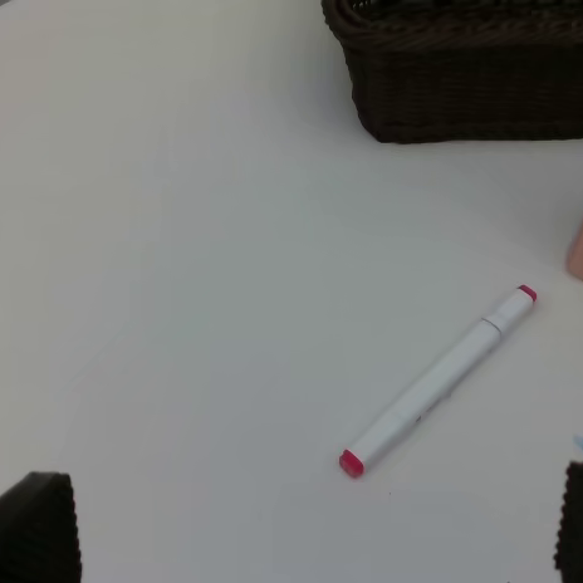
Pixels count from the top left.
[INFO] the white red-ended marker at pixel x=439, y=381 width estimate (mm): 15
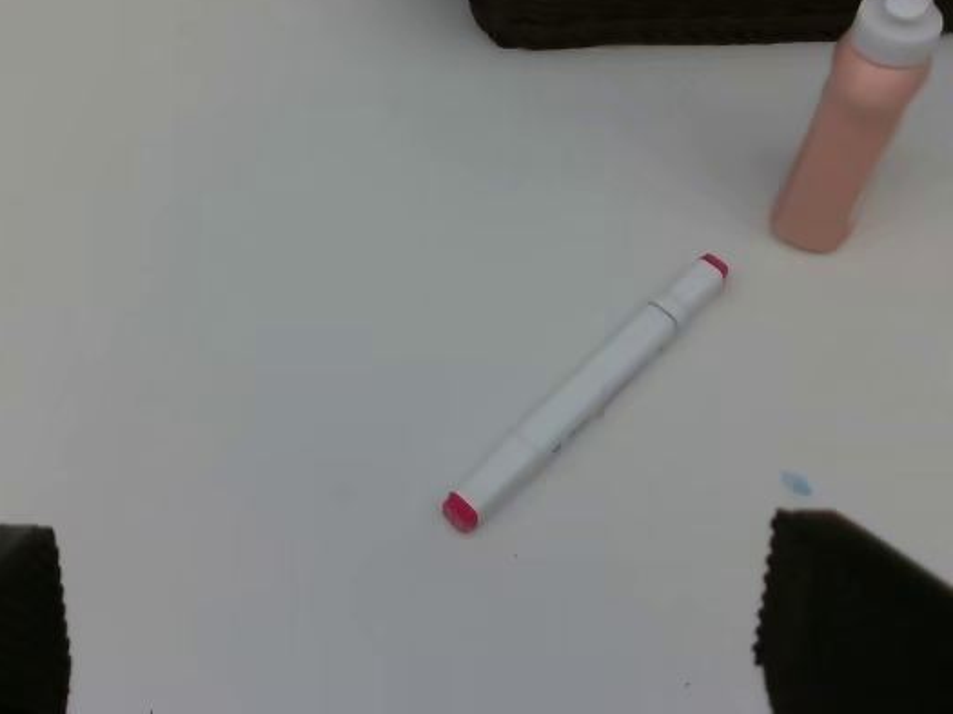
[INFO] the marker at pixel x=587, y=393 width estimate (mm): 15
